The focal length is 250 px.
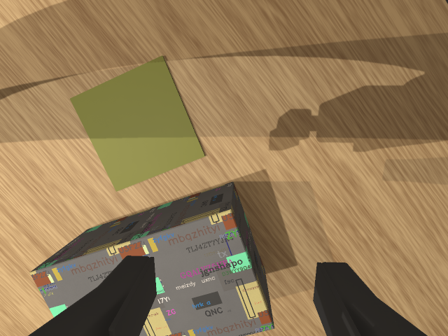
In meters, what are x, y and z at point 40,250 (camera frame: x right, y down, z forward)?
(-0.225, 0.101, 0.306)

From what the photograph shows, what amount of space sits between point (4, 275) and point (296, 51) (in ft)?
1.423

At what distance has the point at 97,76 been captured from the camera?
10.21 inches

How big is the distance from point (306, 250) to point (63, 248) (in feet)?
0.839

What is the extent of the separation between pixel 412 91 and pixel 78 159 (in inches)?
13.88

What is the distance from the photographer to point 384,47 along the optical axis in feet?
0.779

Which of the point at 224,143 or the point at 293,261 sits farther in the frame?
the point at 293,261

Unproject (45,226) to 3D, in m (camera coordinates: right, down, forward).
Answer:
(-0.213, 0.071, 0.299)

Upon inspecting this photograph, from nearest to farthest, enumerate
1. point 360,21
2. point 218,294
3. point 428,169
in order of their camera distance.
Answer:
1. point 218,294
2. point 360,21
3. point 428,169

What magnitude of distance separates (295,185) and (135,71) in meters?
0.204

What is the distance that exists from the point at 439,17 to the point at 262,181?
0.223 metres

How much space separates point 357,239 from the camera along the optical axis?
10.96 inches

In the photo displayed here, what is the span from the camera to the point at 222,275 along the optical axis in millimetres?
203

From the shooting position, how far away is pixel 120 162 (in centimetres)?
27.3

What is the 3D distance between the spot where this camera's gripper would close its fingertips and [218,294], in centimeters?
12.6

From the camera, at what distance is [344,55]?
0.241 m

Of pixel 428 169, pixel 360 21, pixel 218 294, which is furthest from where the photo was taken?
pixel 428 169

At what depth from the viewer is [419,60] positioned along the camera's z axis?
0.781ft

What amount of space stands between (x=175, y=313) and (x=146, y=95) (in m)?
0.206

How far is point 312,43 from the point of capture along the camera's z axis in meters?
0.241

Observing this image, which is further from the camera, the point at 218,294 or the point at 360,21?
the point at 360,21

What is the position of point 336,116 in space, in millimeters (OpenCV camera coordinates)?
(113, -53, 253)

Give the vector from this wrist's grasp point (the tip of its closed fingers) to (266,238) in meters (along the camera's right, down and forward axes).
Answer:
(0.045, 0.037, 0.188)

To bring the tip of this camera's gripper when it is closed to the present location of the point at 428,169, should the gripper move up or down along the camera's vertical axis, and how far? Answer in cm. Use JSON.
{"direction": "up", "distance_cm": 4.2}

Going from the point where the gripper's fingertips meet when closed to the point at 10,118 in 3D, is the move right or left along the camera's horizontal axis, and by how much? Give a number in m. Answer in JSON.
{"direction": "left", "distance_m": 0.238}

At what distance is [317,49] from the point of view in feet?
0.792
